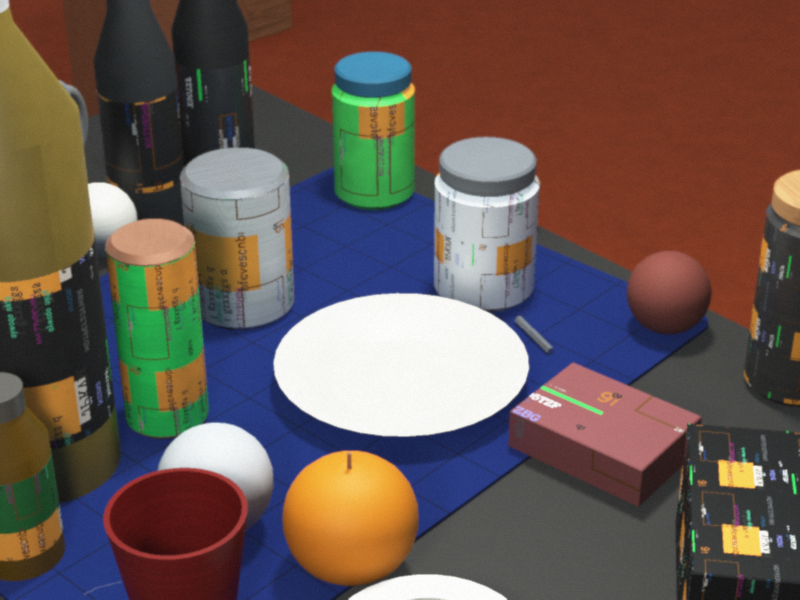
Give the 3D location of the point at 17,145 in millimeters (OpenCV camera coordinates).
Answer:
(-198, -80, 789)

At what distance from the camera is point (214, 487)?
2.662 feet

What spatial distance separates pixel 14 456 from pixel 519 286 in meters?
0.41

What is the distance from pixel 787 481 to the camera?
31.93 inches

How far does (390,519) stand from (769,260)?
0.31 m

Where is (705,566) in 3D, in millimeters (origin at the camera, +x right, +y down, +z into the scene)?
(151, 132, 754)

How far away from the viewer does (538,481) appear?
0.93 metres

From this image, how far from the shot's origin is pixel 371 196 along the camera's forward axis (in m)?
1.21

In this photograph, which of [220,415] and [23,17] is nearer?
[220,415]

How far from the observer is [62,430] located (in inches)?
34.81

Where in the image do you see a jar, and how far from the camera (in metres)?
(486,223), 1.045 metres

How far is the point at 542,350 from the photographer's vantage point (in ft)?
3.44

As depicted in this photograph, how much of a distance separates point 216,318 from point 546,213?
2110 mm

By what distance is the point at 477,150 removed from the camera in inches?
42.03

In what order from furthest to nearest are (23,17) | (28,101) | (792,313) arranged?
(23,17), (792,313), (28,101)

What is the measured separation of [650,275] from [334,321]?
219mm

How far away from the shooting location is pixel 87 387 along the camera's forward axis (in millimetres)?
884

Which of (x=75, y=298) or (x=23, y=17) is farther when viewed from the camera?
(x=23, y=17)
